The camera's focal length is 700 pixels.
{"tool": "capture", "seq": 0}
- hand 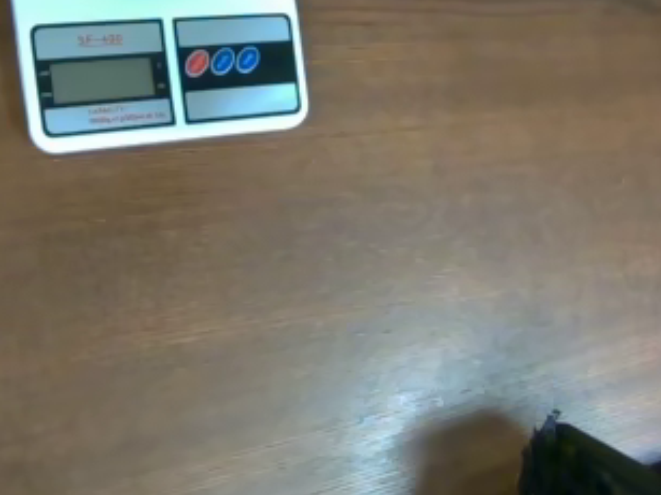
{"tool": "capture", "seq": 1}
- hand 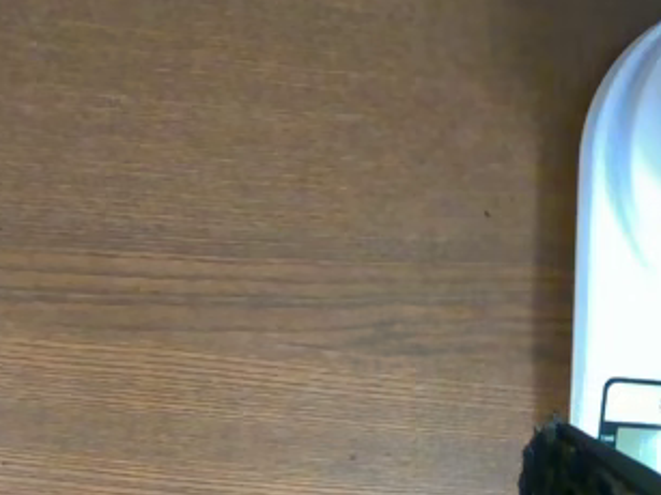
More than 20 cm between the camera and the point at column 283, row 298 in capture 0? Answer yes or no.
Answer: Yes.
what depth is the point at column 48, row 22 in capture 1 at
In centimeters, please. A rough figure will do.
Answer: Maybe 28 cm.
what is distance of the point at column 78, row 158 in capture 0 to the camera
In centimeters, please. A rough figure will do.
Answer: I'd say 34 cm.
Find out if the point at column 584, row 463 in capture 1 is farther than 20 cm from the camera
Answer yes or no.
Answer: No.
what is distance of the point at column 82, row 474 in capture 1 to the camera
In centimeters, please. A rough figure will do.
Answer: The point at column 82, row 474 in capture 1 sits about 27 cm away.
